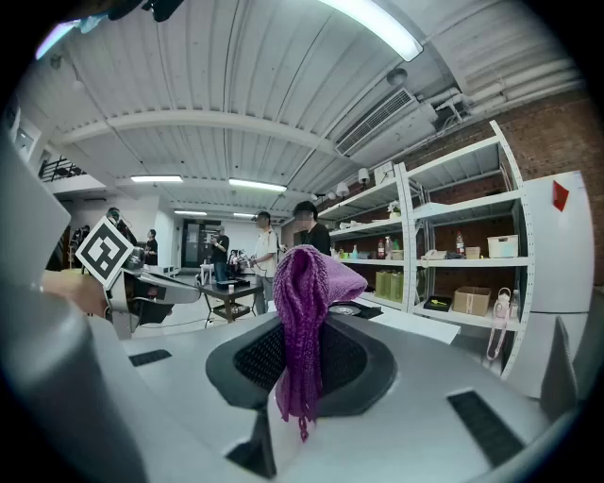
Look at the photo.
### quick q: the cloth at 305,321 farther from cam than the point at 202,223?
A) No
B) Yes
A

### Say the depth of the point at 231,129.
A) 1.70 m
B) 0.53 m
C) 0.30 m
D) 0.95 m
A

### What's the range from the camera to the point at 222,118?
A) 1.30 m
B) 2.17 m
C) 3.61 m
A

### Does the point at 402,190 sit beyond the 2.1 m mark from the camera?
A) Yes
B) No
B

### Give me the difference in range between the point at 307,140 and the point at 312,291, the first being farther.
A) 3.78 m
B) 1.72 m
B

### From the camera, how far is the point at 361,152?
A) 1.83 m
B) 1.27 m
A

### How far is the point at 402,190 to the cloth at 305,321?
A) 0.77 m
B) 1.59 m
C) 0.37 m
D) 0.18 m
B

